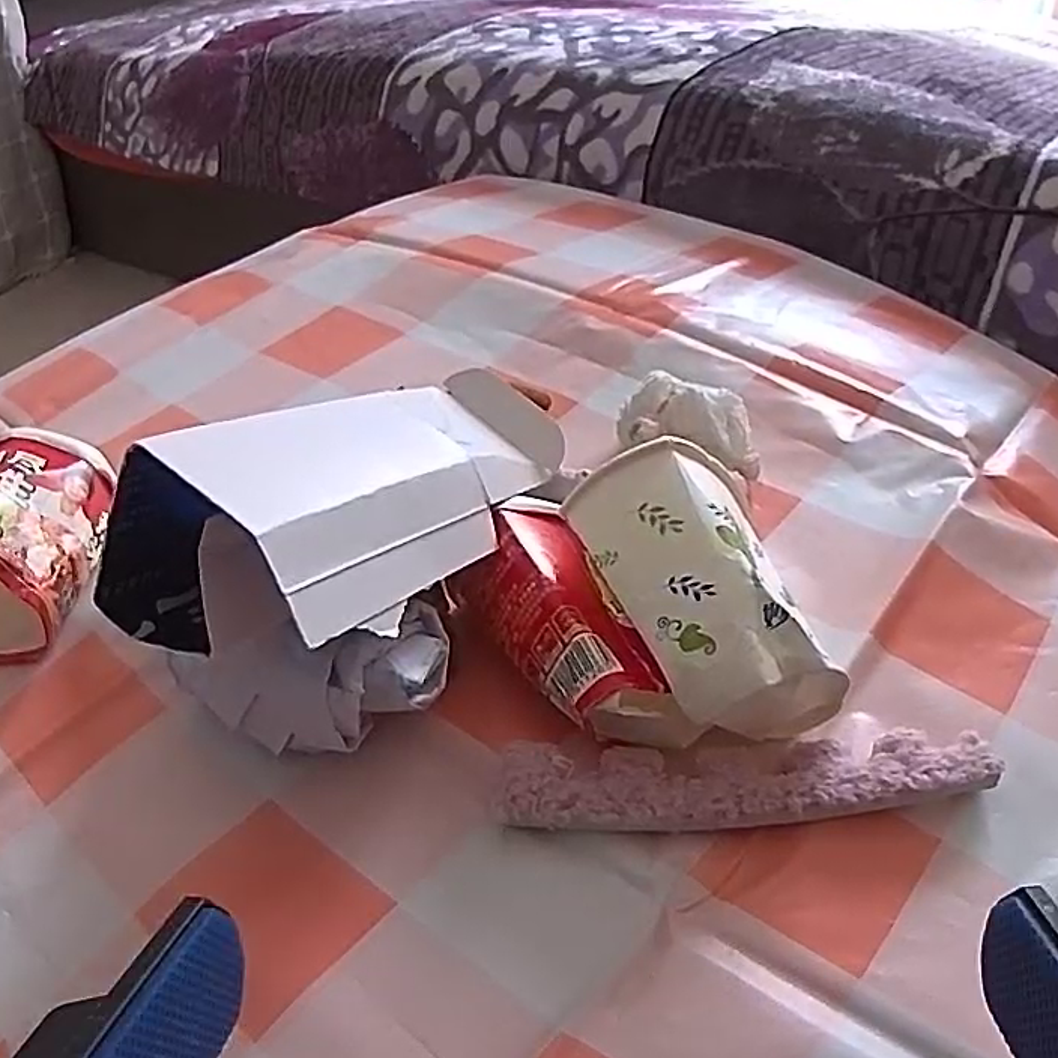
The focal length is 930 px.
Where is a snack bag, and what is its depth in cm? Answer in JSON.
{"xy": [24, 544], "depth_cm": 28.2}
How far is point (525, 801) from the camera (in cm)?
25.3
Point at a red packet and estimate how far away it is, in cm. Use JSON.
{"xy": [558, 618], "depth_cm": 26.4}
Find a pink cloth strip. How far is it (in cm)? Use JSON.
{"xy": [753, 789], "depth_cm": 25.6}
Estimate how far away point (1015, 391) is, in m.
0.443
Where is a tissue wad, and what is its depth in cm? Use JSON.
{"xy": [684, 415], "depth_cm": 34.6}
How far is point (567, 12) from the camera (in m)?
0.763
